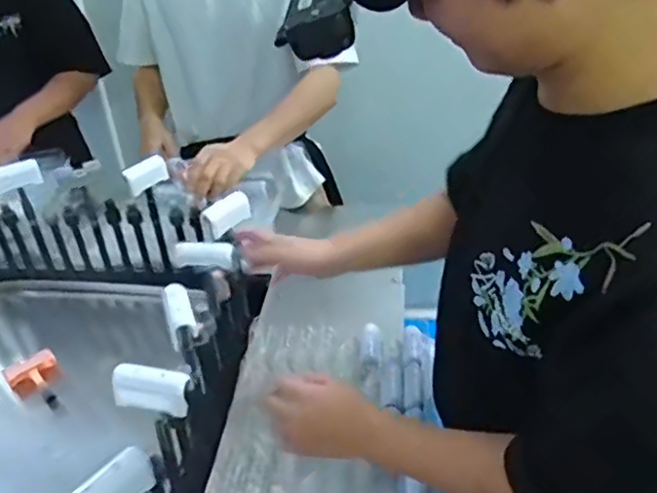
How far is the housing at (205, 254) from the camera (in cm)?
82.2
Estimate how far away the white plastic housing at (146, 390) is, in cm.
62.8
